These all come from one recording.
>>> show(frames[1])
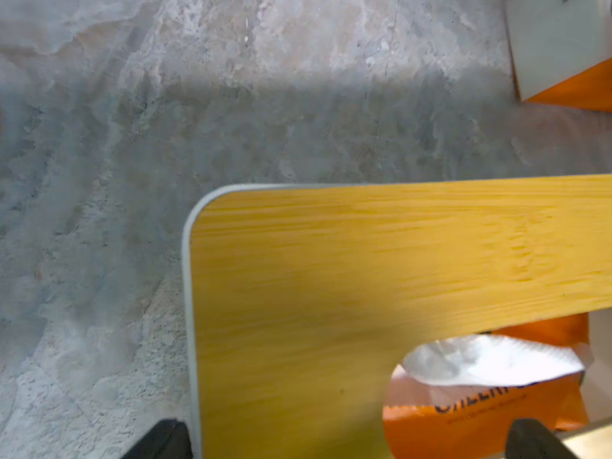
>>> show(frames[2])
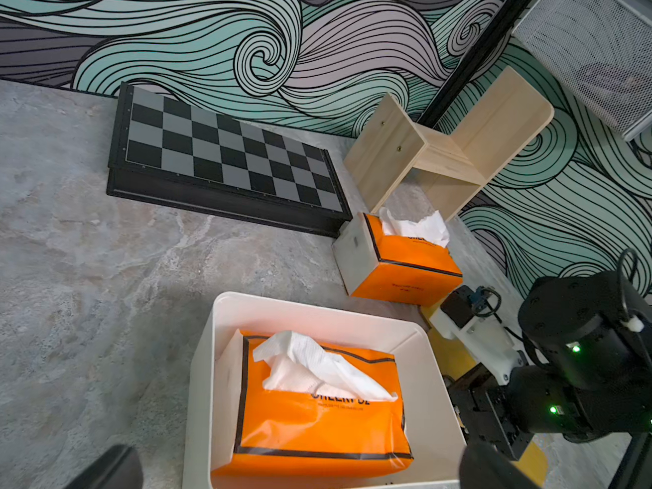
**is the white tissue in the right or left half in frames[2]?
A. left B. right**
B. right

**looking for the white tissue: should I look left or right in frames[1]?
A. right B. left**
A. right

